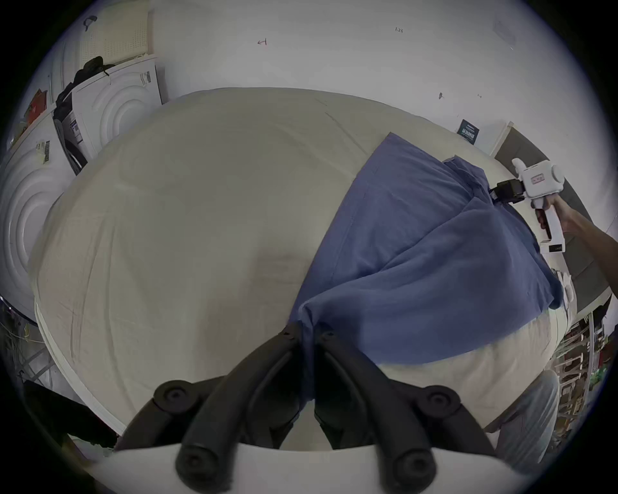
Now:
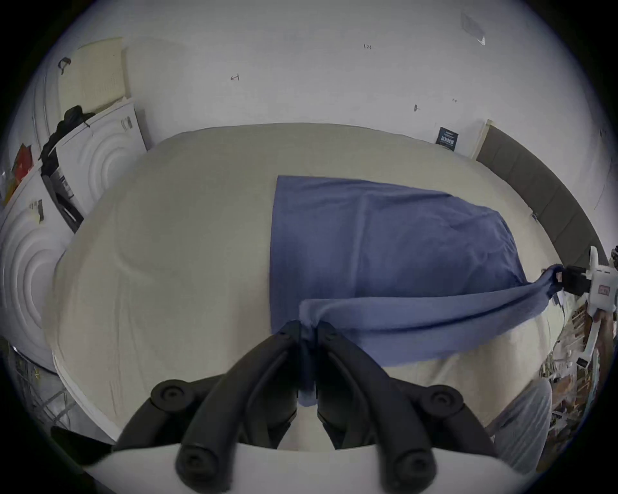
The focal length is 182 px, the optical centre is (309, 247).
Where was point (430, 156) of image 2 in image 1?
[451, 140]
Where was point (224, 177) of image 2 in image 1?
[244, 117]
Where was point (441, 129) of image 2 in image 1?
[463, 121]
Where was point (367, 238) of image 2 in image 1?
[397, 178]
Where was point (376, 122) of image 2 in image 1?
[399, 103]
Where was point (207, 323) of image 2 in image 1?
[201, 233]
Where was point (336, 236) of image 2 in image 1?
[365, 169]
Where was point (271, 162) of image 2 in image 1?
[294, 110]
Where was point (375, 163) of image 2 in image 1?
[400, 129]
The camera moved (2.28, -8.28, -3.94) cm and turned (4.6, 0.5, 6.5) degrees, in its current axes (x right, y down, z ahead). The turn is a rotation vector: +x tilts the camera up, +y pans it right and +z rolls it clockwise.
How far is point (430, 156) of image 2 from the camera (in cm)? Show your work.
Match in image 1: (451, 140)
Lens distortion: too large to triangulate
Depth: about 61.5 cm
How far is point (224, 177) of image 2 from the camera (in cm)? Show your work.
Match in image 1: (244, 117)
Lens distortion: too large to triangulate
Depth: about 38.9 cm
